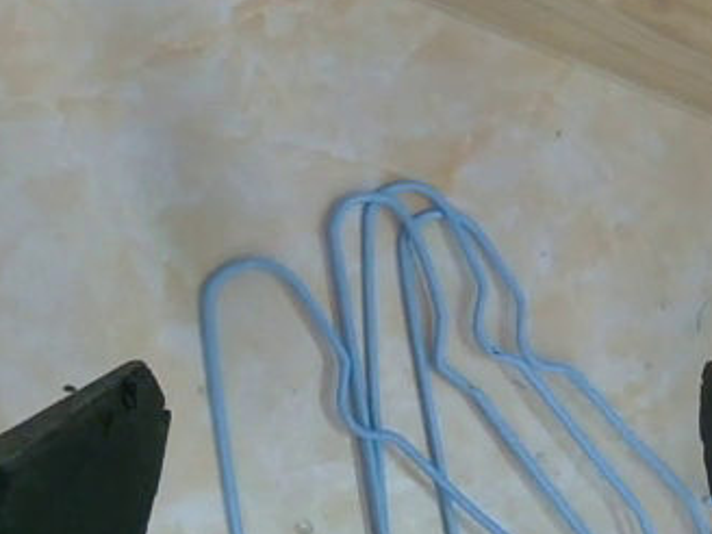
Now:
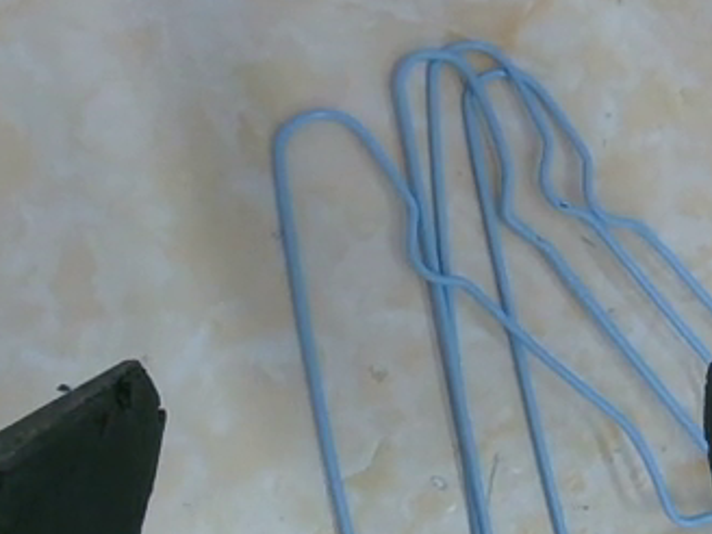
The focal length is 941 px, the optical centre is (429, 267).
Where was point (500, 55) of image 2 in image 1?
[436, 195]
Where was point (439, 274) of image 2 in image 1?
[369, 429]
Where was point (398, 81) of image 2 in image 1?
[333, 225]
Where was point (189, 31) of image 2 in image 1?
[117, 176]
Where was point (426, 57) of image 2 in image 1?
[362, 200]
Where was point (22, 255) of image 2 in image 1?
out of view
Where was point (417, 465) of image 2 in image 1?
out of view
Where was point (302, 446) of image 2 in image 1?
out of view
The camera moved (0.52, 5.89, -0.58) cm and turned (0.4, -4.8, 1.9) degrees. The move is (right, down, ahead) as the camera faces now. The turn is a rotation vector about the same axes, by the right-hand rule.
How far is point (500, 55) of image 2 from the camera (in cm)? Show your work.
Match in image 1: (436, 195)
Lens distortion: small
With the camera's turn undone = (436, 195) rotated by (-0.4, 4.8, -1.9) degrees = (513, 200)
Disparity in y = 200 - 55 = 145 px
Pixels from centre = 200 - 267 = -67 px
Depth = (focal length * move down - pixels from centre * move ahead) / disparity = (941 * 5.89 - (-67) * (-0.58)) / 145 = (5542.49 - 38.86) / 145 = 5503.63 / 145 = 38.0 cm
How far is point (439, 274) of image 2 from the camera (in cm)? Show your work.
Match in image 1: (369, 429)
Lens distortion: small
With the camera's turn undone = (369, 429) rotated by (-0.4, 4.8, -1.9) degrees = (453, 436)
Disparity in y = 436 - 274 = 162 px
Pixels from centre = 436 - 267 = 169 px
Depth = (focal length * move down - pixels from centre * move ahead) / disparity = (941 * 5.89 - 169 * (-0.58)) / 162 = (5542.49 - (-98.02)) / 162 = 5640.51 / 162 = 34.8 cm
